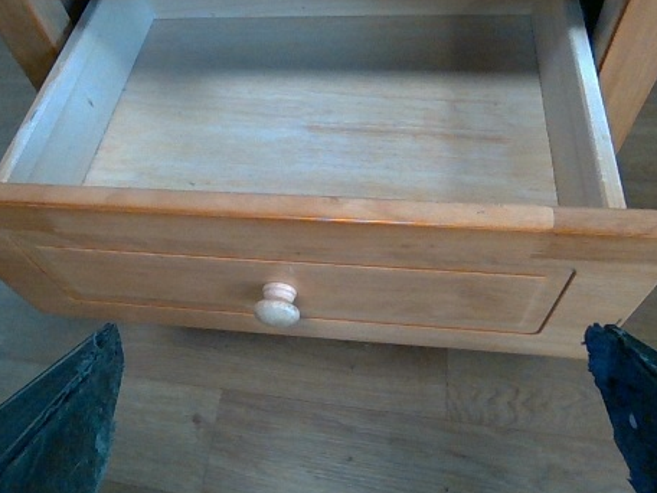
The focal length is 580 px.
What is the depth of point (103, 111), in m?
0.447
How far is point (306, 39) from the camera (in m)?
0.486
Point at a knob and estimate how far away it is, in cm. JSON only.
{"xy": [275, 310], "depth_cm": 30.3}
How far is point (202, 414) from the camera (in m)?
0.620
